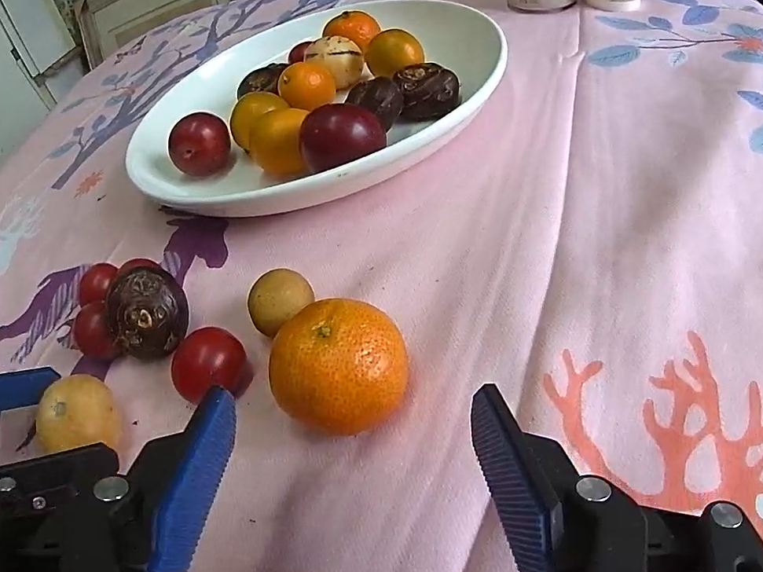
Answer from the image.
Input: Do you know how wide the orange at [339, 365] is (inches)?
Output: 1.8 inches
